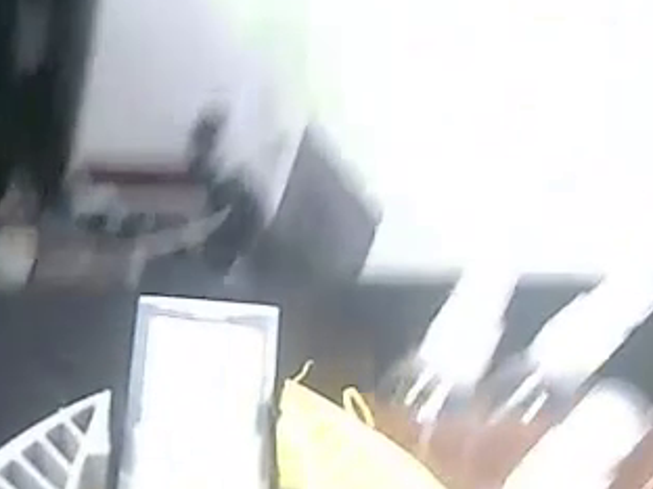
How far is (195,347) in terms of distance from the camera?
0.129 meters

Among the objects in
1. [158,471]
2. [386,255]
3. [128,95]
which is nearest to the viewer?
[158,471]

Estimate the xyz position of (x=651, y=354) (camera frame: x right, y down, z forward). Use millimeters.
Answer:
(202, 69, 613)

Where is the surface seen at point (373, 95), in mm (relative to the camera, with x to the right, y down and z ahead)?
(66, -213, 1381)

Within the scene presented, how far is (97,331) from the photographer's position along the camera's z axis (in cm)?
49.0

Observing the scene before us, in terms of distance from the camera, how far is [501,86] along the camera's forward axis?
112.4 centimetres

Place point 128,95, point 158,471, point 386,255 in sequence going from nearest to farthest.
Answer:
point 158,471
point 386,255
point 128,95

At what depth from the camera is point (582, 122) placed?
1002 mm

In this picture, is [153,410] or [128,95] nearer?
[153,410]

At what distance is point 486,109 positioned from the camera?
115.2cm

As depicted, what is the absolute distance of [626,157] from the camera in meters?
0.946

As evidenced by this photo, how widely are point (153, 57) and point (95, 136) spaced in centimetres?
17.8

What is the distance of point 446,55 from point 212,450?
3.728 feet

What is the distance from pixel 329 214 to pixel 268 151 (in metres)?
0.274

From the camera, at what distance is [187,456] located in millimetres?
123

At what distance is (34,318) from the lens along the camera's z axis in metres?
0.485

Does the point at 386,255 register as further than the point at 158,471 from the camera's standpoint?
Yes

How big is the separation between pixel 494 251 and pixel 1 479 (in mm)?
1074

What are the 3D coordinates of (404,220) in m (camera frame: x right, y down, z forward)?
(0.108, -0.033, 1.333)

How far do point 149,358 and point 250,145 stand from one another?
5.559 feet

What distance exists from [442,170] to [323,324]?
719 mm

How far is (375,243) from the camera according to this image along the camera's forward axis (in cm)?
140.4
